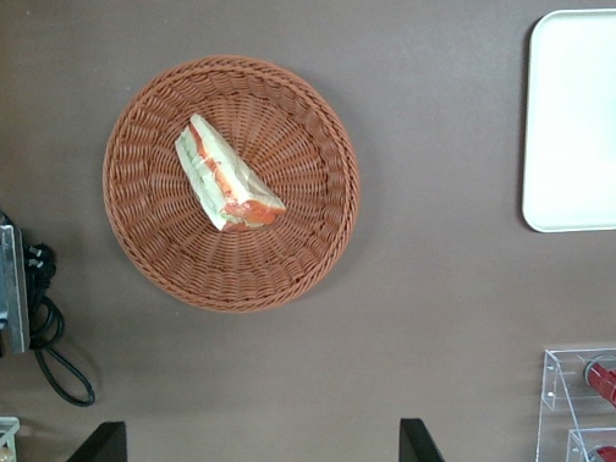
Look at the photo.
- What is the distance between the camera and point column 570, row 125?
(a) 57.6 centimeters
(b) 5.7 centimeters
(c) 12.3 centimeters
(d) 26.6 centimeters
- a
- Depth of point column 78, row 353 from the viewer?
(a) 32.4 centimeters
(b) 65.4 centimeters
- b
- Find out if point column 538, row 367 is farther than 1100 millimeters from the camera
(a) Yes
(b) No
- b
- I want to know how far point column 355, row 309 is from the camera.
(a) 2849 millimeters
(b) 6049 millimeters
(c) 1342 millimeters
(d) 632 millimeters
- d
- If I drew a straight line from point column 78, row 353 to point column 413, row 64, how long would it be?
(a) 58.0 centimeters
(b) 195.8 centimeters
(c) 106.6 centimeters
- a
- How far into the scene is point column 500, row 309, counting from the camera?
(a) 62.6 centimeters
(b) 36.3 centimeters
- a
